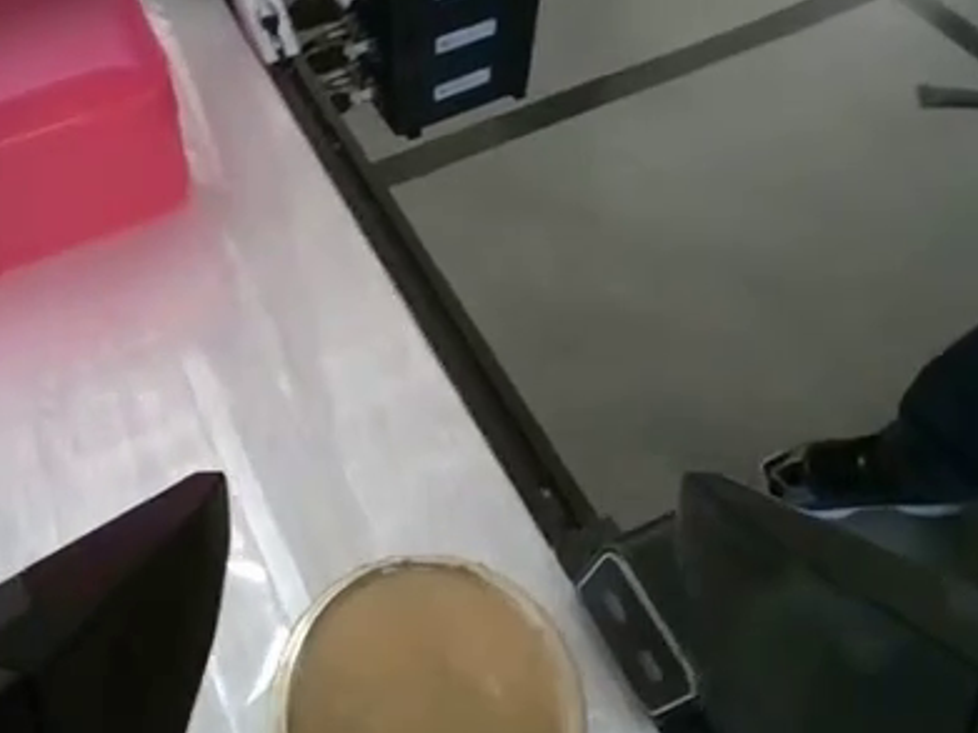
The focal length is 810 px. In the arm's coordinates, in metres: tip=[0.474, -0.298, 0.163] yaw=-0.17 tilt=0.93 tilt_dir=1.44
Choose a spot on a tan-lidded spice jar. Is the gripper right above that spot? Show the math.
Tan-lidded spice jar: at (428, 691)
Going straight down, the gripper lands at: (458, 632)
Gap right in the image ≈ -0.006 m
Gap up in the image ≈ -0.011 m
Image right, in the arm's axes = (cos(yaw), sin(yaw)) = (cos(-0.17), sin(-0.17)) = (0.986, -0.169)
Image up, in the arm's axes = (-sin(yaw), cos(yaw)) = (0.169, 0.986)
Move = gap right × image right + gap up × image up = -0.006 × (0.986, -0.169) + (-0.011) × (0.169, 0.986) = (-0.008, -0.010) m
Target = tip + move = (0.474, -0.298) + (-0.008, -0.010) = (0.466, -0.308) m
Distance to move = √((-0.008)² + (-0.010)²) = 0.013 m
Lined up (within 0.02 m)? 0.013 < 0.02, so yes
